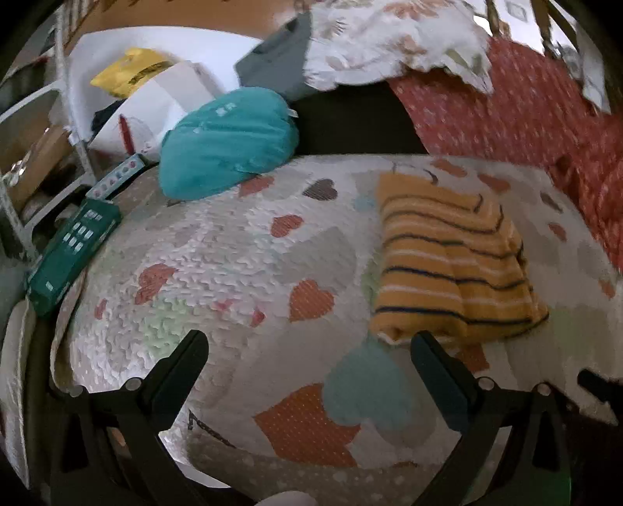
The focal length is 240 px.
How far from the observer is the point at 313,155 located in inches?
24.22

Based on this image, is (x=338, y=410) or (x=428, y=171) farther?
(x=428, y=171)

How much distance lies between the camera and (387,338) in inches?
8.13

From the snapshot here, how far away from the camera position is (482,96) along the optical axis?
1.229 feet

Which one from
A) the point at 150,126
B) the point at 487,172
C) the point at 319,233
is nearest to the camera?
the point at 319,233

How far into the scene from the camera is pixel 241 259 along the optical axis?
365 millimetres

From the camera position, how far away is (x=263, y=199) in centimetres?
48.5

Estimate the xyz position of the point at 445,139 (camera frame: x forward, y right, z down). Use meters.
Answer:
(0.509, 0.365, -0.328)

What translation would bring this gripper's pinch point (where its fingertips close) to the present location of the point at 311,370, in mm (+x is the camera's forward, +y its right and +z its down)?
(90, 2, 73)

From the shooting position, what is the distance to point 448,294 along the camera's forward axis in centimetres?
19.8

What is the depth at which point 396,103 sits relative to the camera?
48.3 cm

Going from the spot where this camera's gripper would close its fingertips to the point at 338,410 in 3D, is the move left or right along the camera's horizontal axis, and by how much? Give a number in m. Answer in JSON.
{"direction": "right", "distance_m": 0.027}

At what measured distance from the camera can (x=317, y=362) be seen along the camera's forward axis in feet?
0.74

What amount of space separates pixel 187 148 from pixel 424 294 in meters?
0.56

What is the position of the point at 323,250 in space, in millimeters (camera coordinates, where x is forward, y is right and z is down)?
(348, 20, -16)

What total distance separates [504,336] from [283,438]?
0.844 ft

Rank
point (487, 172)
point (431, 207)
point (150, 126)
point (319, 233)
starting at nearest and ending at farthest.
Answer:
point (431, 207) → point (319, 233) → point (487, 172) → point (150, 126)

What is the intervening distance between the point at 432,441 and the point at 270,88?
80.1 cm

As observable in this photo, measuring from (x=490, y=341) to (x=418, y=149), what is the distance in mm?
538

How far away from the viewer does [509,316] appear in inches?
6.74

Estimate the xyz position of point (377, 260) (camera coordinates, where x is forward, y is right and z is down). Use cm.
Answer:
(31.1, 9.0, -0.1)

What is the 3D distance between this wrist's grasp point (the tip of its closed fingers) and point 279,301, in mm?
164

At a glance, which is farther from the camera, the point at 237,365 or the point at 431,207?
the point at 431,207

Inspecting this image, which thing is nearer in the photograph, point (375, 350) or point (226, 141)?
point (375, 350)

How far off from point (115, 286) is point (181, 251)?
15.7cm

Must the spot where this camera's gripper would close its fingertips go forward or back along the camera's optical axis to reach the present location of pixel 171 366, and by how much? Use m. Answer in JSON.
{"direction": "back", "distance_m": 0.057}

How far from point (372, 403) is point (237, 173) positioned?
517mm
